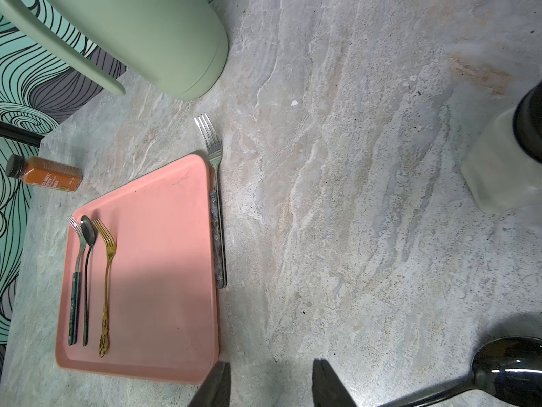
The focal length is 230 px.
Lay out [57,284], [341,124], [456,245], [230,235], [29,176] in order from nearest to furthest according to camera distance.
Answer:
[456,245] → [341,124] → [230,235] → [29,176] → [57,284]

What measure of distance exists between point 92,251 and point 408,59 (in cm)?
54.3

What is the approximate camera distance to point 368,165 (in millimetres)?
217

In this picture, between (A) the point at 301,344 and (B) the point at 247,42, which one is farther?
(B) the point at 247,42

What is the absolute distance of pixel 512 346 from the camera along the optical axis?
0.152 meters

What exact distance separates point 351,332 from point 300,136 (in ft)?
0.620

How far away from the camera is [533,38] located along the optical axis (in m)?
0.172

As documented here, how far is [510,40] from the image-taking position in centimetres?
17.7

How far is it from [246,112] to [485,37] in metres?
0.225

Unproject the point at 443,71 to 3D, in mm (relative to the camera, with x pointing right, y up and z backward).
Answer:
(146, 105, -195)

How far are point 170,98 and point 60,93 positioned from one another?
0.407 metres

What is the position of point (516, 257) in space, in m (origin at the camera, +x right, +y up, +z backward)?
(0.176, -0.036, -0.167)

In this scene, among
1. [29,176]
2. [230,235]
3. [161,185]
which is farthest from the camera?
[29,176]

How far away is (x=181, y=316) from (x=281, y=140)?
0.254 meters

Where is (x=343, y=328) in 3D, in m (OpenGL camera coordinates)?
(0.069, -0.111, -0.221)

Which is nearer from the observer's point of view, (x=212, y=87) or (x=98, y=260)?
(x=212, y=87)

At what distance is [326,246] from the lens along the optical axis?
0.231m

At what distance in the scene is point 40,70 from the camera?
0.479 meters

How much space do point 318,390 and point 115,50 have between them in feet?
1.101

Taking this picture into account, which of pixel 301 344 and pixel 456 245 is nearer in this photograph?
pixel 456 245

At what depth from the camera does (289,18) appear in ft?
0.857

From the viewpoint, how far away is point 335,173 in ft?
0.754

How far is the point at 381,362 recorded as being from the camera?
8.10 inches
